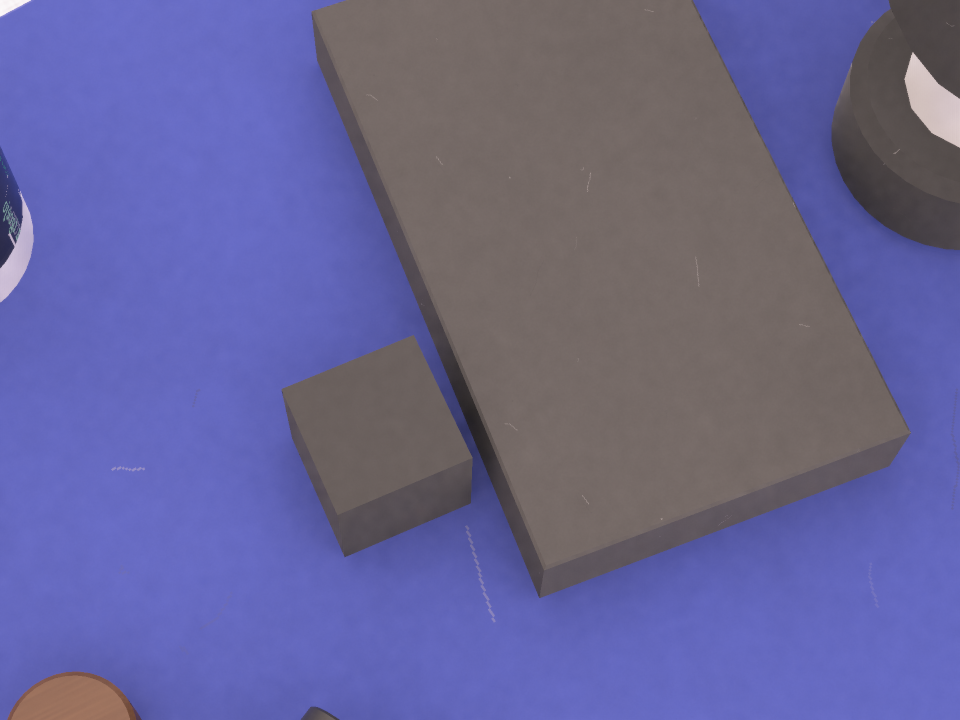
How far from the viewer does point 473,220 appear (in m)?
0.510

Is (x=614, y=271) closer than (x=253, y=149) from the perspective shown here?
Yes

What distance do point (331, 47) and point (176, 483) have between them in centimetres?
12.8

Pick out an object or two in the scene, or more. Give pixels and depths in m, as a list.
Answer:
- cube (379, 445): 0.476 m

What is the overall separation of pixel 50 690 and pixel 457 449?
0.379ft

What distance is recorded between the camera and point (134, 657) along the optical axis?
49.1cm

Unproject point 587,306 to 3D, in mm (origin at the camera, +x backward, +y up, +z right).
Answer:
(-501, 14, 28)

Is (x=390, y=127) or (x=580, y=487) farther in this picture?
(x=390, y=127)

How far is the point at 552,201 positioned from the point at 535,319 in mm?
35

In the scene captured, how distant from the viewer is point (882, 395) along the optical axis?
49.2 centimetres

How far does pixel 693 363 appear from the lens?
0.495m

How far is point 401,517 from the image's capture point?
49.3 cm

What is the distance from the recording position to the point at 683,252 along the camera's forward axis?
0.507 m

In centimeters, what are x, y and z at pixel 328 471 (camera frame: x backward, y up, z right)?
(-47.3, -2.8, -3.8)

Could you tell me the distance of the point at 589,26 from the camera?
533mm

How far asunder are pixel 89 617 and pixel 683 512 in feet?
0.511

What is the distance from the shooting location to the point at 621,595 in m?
0.500

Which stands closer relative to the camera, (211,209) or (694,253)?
(694,253)
